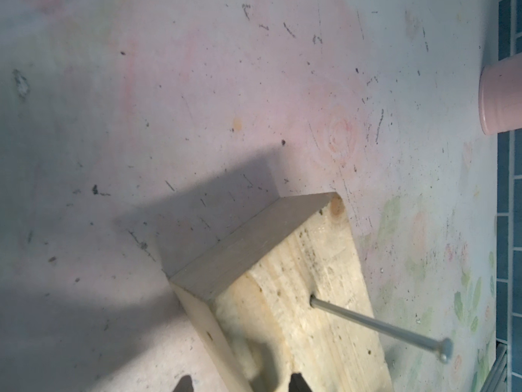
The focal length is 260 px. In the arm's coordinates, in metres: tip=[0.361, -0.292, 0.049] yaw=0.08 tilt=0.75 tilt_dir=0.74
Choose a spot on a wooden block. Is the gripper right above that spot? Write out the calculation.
Wooden block: pixel (245, 289)
Spot straight below the gripper: (241, 379)
Gap right in the image ~ -0.002 m
Gap up in the image ~ 0.032 m
Image right, in the arm's axes = (cos(yaw), sin(yaw)) = (cos(0.08), sin(0.08)) = (0.997, 0.080)
Image up, in the arm's axes = (-sin(yaw), cos(yaw)) = (-0.080, 0.997)
Move = gap right * image right + gap up * image up = -0.002 * (0.997, 0.080) + 0.032 * (-0.080, 0.997) = (-0.005, 0.032) m
Goal = tip + move = (0.361, -0.292) + (-0.005, 0.032) = (0.356, -0.260) m
Length of the move = sqrt((-0.005)**2 + 0.032**2) = 0.032 m
Lined up (within 0.02 m)? 0.032 >= 0.02, so no
